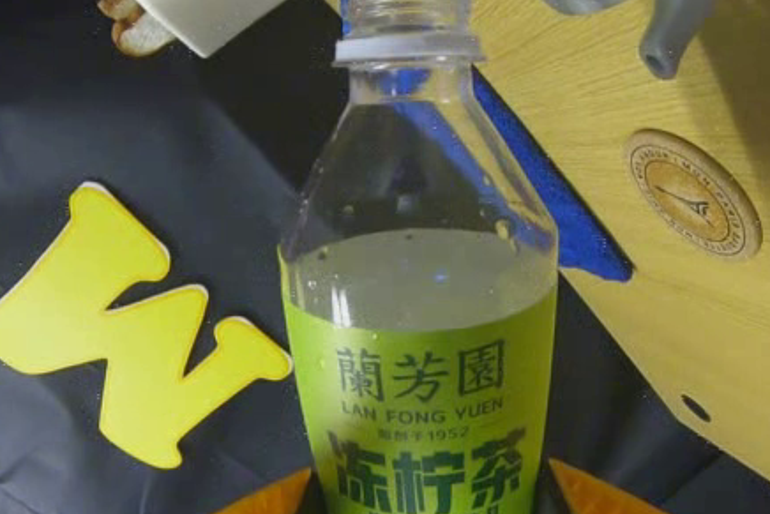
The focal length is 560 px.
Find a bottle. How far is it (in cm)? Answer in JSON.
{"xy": [417, 244], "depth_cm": 9.3}
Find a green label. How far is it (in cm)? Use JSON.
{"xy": [426, 400], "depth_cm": 9.5}
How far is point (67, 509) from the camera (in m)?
0.64
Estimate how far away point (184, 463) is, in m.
0.65
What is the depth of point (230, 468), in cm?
66.3
